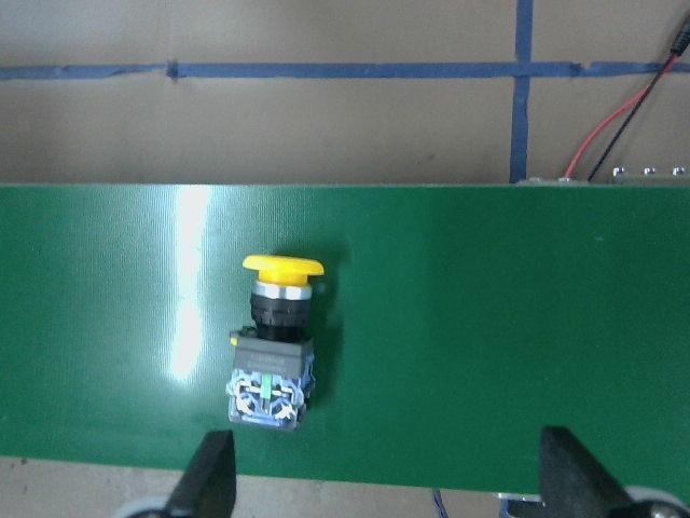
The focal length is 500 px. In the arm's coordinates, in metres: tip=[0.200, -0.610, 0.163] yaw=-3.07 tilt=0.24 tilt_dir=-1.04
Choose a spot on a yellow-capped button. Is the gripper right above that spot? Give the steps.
Yellow-capped button: pixel (281, 270)
Going straight down, the gripper lands at: (392, 391)
Error right in the picture ~ -0.051 m
Error up in the picture ~ 0.062 m
Picture right, in the arm's axes = (cos(yaw), sin(yaw)) = (cos(-3.07), sin(-3.07)) = (-0.997, -0.072)
Picture up, in the arm's axes = (-sin(yaw), cos(yaw)) = (0.072, -0.997)
Move = error right * picture right + error up * picture up = -0.051 * (-0.997, -0.072) + 0.062 * (0.072, -0.997) = (0.055, -0.058) m
Target = tip + move = (0.200, -0.610) + (0.055, -0.058) = (0.255, -0.668) m
Distance to move = sqrt(0.055**2 + (-0.058)**2) = 0.080 m
Lined up (within 0.02 m)? 0.080 >= 0.02, so no
